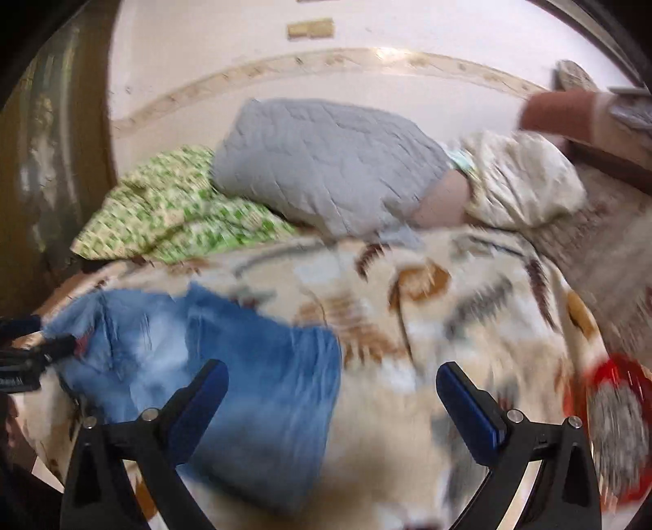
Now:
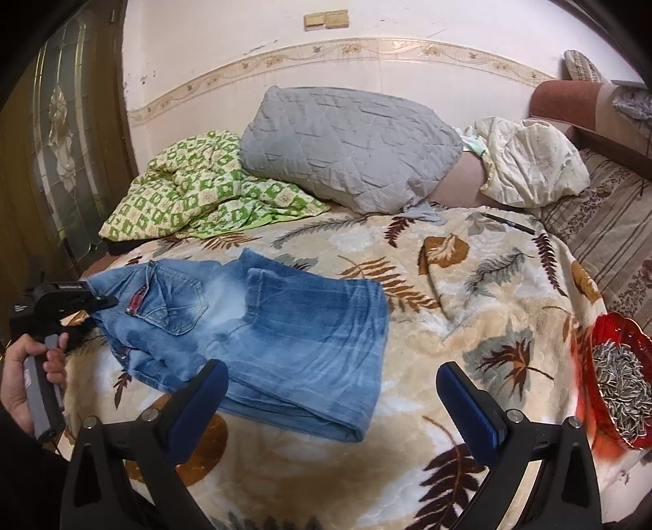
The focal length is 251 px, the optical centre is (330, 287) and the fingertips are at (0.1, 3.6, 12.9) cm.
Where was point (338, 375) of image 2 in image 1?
[273, 443]
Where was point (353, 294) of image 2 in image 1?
[299, 345]
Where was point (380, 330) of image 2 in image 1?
[327, 389]
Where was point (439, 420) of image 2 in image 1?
[391, 498]
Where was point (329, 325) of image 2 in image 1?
[271, 380]
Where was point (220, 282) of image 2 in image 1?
[164, 321]
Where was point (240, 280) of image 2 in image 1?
[182, 320]
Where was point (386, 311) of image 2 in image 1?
[339, 364]
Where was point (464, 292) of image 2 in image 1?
[440, 334]
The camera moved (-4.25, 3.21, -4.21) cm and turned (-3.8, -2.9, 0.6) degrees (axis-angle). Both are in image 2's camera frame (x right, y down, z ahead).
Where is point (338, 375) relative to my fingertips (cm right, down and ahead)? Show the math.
Match in image 1: (273, 443)
Lens distortion: too large to triangulate
Estimated depth ≈ 21.4 cm
Right of the camera ≈ 0.7 cm
Down from the camera ≈ 7.9 cm
Offset = (right, down, depth) − fingertips = (0.7, 7.9, 21.4) − (0.1, 3.6, 12.9) = (0.6, 4.3, 8.5) cm
Would the fingertips close on that exact spot? no
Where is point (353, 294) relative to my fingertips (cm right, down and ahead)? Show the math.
Match in image 1: (299, 345)
Lens distortion: small
With the camera's turn undone = (299, 345) rotated by (3.8, 2.9, -0.6) degrees = (313, 328)
Parallax in x = 313 − 353 = -40 px
Pixels from centre = 313 − 330 = -17 px
Depth = (focal length × move right − pixels from centre × move ahead) ÷ parallax = (251 × (-4.25) − (-17) × (-4.21)) ÷ (-40) = (-1066.75 − 71.57) ÷ (-40) = -1138.32 ÷ (-40) = 28.5 cm
Right of the camera = (x − centre x) × depth ÷ focal length = (353 − 330) × 28.5 ÷ 251 = 2.6 cm
Down from the camera = (y − centre y) × depth ÷ focal length = (294 − 287) × 28.5 ÷ 251 = 0.8 cm
Offset = (right, down, depth) − fingertips = (2.6, 0.8, 28.5) − (0.1, 3.6, 12.9) = (2.5, -2.8, 15.6) cm
Would the fingertips close on that exact spot? no
